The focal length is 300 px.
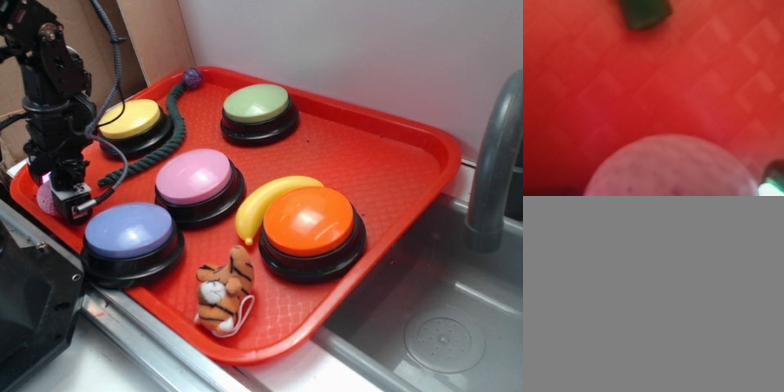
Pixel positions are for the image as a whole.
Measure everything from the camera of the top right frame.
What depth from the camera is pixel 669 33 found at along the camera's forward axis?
63 mm

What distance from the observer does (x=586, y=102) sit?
2.55 inches

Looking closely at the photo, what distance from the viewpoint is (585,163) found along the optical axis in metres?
0.068

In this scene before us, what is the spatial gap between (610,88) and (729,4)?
3.1 centimetres

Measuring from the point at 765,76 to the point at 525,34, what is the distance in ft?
0.171

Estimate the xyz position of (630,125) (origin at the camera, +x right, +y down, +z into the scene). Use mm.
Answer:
(-5, 6, 67)

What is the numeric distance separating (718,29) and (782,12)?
1.5 cm

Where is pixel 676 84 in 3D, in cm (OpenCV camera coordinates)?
(0.5, -0.3, 6.6)

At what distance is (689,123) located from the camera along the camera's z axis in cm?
6.9

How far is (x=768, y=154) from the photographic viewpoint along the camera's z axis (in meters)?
0.073

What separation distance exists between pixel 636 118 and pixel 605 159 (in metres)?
0.012

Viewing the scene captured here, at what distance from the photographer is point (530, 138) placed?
0.065 metres

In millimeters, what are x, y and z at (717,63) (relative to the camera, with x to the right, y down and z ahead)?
(14, -8, 66)

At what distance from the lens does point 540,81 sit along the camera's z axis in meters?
0.062

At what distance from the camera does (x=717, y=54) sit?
0.065 meters

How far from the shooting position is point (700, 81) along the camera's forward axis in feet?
0.218

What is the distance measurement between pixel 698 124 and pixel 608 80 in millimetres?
23
